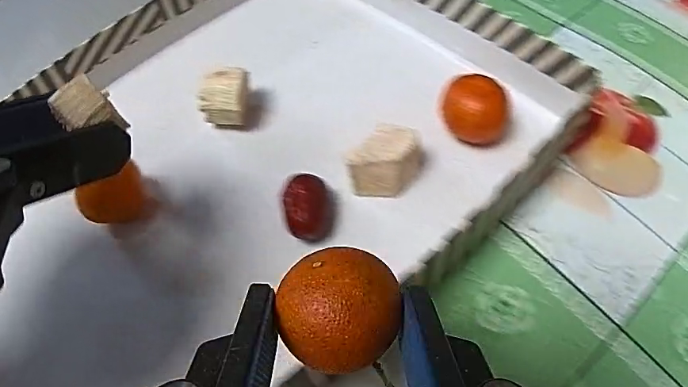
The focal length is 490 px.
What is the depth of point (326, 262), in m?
0.114
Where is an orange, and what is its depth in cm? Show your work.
Location: (338, 309)
Edge pixels: (274, 311), (401, 311)
Apparent size = 401 - 274 = 127 px
Real size ≈ 3.0 cm
Depth = focal length * real size / apparent size = 490 * 3.0 / 127 = 11.6 cm
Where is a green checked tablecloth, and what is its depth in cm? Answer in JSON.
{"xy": [682, 185], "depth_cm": 18.7}
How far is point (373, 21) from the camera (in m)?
0.282
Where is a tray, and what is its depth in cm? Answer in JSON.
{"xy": [381, 10], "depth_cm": 28.4}
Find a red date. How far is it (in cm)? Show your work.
Location: (303, 204)
Edge pixels: (283, 213), (334, 203)
Apparent size = sqrt((334 - 283)^2 + (213 - 203)^2) = 52 px
Real size ≈ 2.1 cm
Depth = focal length * real size / apparent size = 490 * 2.1 / 52 = 19.8 cm
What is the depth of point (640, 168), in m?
0.198
